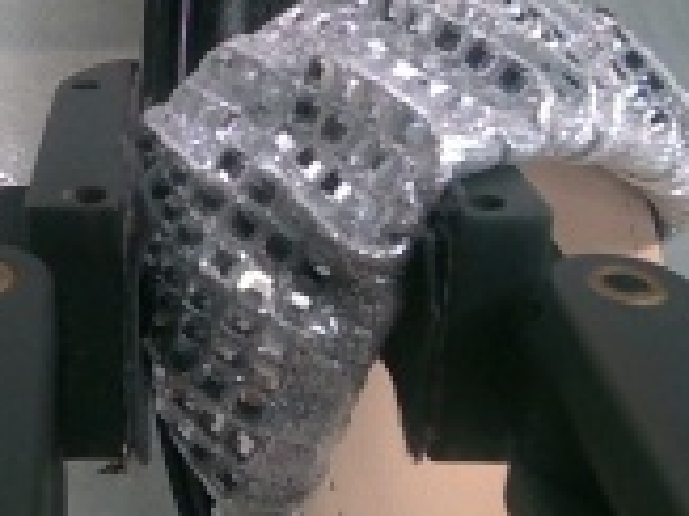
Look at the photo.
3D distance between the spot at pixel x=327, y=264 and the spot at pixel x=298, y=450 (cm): 1.9
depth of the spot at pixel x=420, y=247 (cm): 8.9
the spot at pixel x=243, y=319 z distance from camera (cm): 8.8
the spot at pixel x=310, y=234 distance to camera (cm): 8.8
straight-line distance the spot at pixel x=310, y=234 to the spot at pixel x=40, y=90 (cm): 5.1
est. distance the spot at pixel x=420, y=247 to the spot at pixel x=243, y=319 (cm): 1.8
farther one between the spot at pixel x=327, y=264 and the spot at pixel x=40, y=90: spot at pixel x=40, y=90
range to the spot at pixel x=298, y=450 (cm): 9.2
